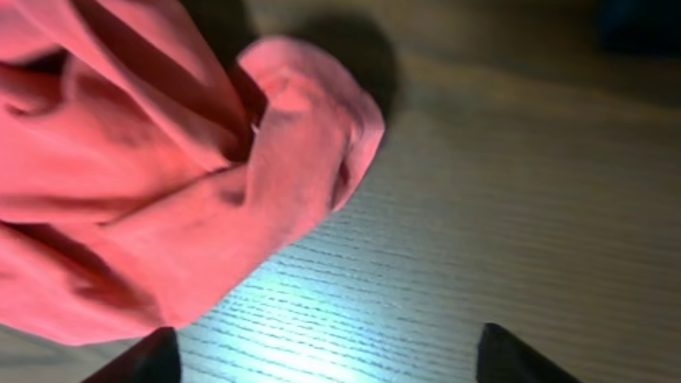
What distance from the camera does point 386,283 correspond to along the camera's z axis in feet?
0.75

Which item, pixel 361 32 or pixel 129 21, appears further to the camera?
pixel 361 32

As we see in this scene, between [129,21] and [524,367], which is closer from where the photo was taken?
[524,367]

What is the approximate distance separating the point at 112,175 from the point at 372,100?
0.12m

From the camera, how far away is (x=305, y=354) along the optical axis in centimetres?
23.9

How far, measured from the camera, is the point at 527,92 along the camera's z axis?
20.8 centimetres

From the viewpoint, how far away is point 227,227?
182 mm

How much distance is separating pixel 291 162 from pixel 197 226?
4.8cm

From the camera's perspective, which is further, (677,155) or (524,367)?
(677,155)

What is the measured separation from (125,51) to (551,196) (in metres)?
0.20

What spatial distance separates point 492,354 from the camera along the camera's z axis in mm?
87

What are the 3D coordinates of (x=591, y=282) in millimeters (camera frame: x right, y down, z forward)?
(119, 43, 212)

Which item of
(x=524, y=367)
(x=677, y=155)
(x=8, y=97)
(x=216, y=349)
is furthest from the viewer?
(x=216, y=349)

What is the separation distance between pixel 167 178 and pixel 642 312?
22.6 centimetres

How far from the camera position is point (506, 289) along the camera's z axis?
0.718 feet

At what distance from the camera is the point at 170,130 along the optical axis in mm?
175

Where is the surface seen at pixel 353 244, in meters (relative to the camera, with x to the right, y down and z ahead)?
(0.006, 0.027, 0.229)

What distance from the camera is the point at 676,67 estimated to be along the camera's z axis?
0.20m

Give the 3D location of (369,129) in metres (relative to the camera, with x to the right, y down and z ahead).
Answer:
(0.013, -0.027, 0.196)

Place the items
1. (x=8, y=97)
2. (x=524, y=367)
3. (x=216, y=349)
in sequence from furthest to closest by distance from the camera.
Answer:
1. (x=216, y=349)
2. (x=8, y=97)
3. (x=524, y=367)

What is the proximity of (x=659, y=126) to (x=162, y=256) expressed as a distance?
22.8cm

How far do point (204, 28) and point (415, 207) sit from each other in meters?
0.14

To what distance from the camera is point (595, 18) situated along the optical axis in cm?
20.1
